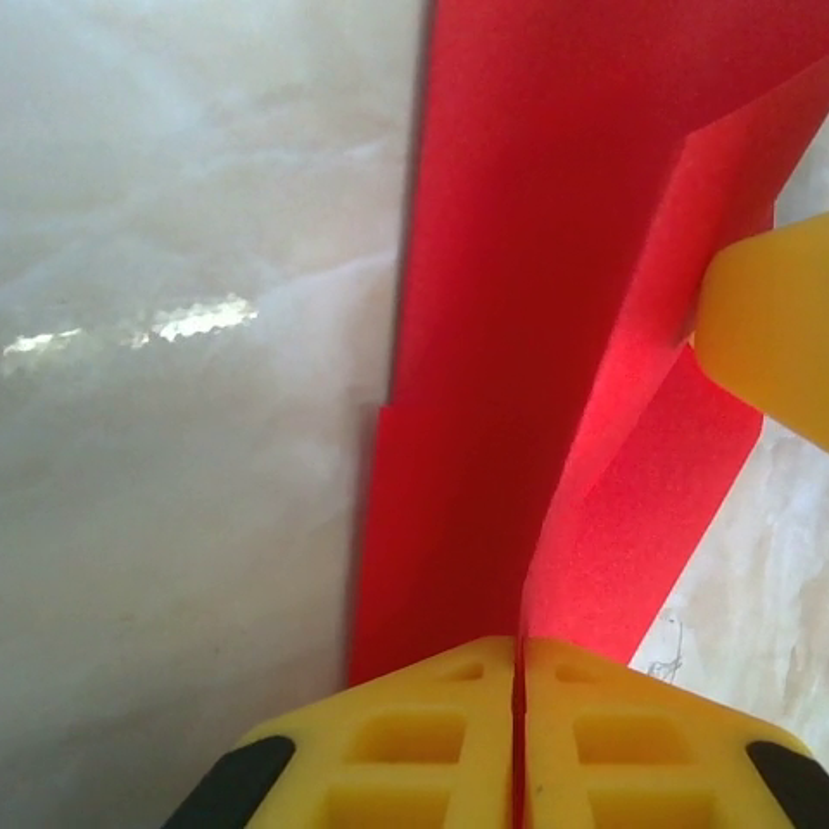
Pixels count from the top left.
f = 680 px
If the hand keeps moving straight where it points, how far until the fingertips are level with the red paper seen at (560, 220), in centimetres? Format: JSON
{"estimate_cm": 1.9}
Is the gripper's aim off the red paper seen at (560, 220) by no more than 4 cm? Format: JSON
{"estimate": false}
